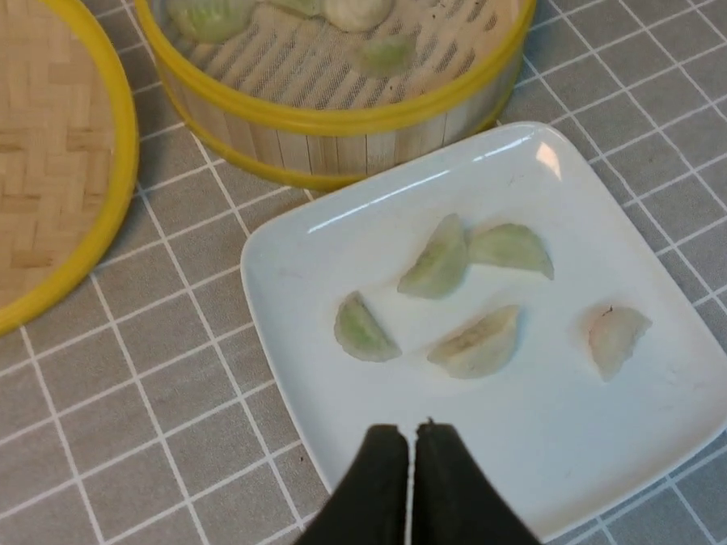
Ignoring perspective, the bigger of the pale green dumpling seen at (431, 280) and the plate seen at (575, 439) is the plate.
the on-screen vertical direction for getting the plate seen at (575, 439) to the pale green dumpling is up
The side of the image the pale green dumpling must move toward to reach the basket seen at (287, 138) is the left.
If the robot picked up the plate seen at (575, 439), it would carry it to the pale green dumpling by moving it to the left in the frame.
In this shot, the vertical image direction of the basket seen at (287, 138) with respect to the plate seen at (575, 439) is up.
